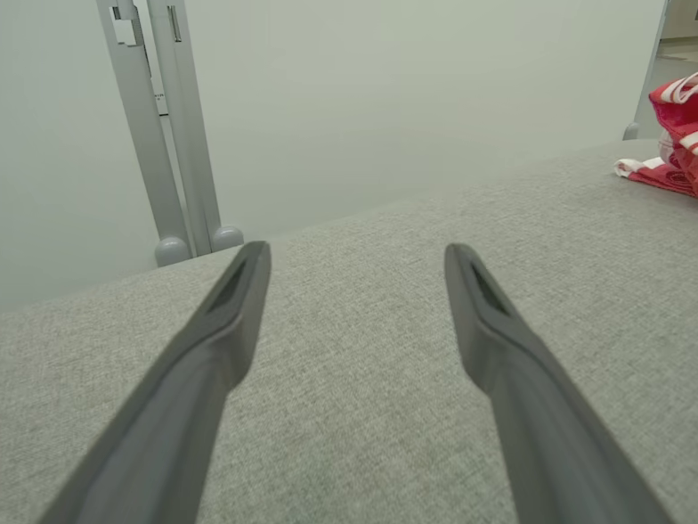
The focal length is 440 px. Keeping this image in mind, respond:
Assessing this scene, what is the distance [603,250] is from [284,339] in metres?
0.185

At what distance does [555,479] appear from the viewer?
0.063 m

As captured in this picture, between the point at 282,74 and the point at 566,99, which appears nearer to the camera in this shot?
the point at 282,74

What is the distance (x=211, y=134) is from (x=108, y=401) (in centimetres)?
40.6

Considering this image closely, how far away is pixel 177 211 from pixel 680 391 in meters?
0.518

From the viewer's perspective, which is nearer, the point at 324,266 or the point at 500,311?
the point at 500,311

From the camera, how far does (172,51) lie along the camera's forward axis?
1.464 ft

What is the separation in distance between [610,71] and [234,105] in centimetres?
73.8

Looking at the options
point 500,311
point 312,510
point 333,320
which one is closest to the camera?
point 500,311

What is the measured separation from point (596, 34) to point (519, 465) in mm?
911

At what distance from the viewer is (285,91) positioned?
52.4 centimetres

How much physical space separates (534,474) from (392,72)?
1.954ft

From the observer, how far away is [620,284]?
218 millimetres

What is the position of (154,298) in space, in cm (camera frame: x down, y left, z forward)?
(1.9, 10.1, 22.6)

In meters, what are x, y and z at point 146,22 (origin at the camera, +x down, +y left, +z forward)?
(-0.246, 0.208, 0.425)

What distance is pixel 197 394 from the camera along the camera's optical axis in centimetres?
6.8

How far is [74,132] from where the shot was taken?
0.442m

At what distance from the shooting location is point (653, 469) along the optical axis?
0.135m

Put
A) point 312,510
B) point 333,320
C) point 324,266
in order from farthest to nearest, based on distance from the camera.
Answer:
point 324,266 > point 333,320 > point 312,510

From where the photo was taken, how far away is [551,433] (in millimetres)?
68

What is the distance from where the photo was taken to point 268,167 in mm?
562

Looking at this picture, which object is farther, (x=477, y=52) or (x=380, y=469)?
(x=477, y=52)

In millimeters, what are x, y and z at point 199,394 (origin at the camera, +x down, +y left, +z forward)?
(21, 23, 69)
